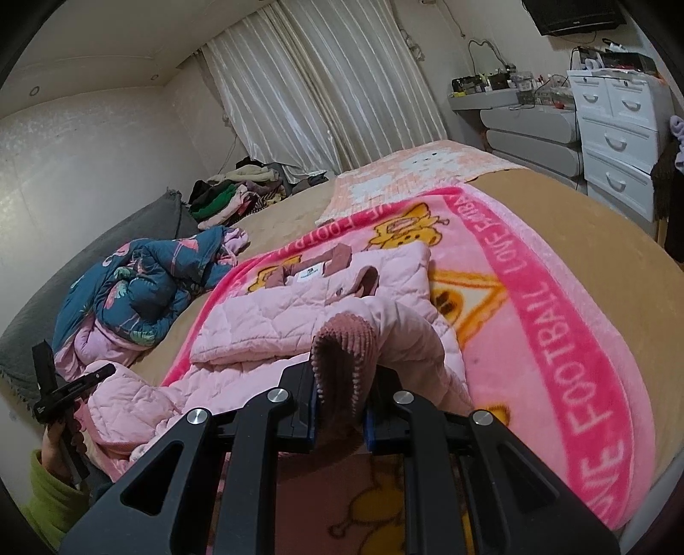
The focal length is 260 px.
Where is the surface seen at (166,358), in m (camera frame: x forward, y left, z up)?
(0.714, 0.583, -0.263)

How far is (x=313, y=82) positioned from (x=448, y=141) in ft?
5.521

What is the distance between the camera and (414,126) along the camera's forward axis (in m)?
2.396

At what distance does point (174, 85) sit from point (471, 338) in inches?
154.23

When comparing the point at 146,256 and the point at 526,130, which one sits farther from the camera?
the point at 526,130

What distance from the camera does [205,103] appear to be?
7.614 ft

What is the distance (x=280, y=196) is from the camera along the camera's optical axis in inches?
100.62

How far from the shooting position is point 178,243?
97.1 cm

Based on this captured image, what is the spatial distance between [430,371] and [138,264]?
1.275 m

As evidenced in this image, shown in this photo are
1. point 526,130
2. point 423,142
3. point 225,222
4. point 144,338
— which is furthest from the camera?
point 423,142

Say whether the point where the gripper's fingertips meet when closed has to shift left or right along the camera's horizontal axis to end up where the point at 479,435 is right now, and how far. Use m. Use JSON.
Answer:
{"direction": "right", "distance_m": 0.037}

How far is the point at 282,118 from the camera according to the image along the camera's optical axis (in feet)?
7.884

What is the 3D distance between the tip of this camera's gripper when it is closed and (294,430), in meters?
0.066

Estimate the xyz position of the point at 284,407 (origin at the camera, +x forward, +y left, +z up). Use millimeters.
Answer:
(72, 17, -39)

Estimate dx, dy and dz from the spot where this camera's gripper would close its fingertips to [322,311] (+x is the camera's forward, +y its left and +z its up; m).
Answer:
(0.284, 0.029, -0.012)

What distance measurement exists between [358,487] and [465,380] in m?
0.177

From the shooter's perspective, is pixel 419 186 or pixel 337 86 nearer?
pixel 419 186

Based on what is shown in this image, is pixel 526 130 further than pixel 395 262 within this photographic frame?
Yes

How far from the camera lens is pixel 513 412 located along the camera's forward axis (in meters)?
0.207

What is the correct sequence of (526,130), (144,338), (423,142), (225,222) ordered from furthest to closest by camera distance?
1. (423,142)
2. (225,222)
3. (526,130)
4. (144,338)

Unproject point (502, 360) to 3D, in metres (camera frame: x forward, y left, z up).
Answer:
(0.264, -0.198, -0.098)

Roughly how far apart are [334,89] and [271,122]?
77.1 centimetres

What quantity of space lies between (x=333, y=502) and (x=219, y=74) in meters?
3.421

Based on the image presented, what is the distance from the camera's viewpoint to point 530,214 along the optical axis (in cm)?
45.9

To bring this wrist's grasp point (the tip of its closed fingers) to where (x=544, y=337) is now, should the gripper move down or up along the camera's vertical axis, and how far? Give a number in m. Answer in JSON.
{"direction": "down", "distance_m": 0.035}

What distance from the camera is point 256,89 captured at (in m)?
2.188

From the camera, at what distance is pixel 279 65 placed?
2025mm
